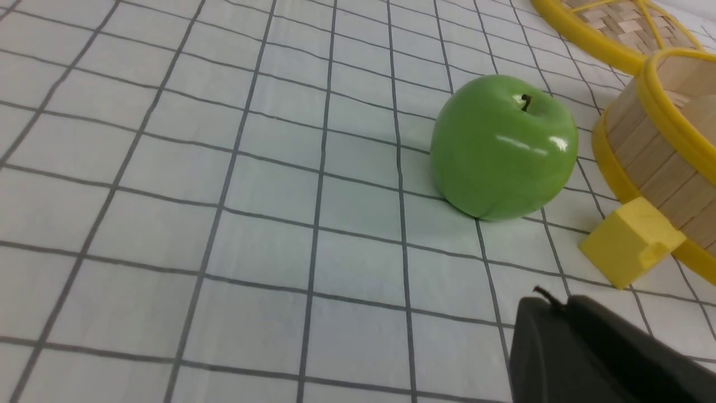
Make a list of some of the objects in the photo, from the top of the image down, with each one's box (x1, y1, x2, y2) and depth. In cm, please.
wooden basket: [530, 0, 703, 75]; 52.6 cm
wooden basket: [593, 48, 716, 284]; 33.3 cm
green apple: [430, 75, 578, 221]; 25.4 cm
yellow cube: [579, 197, 686, 289]; 27.8 cm

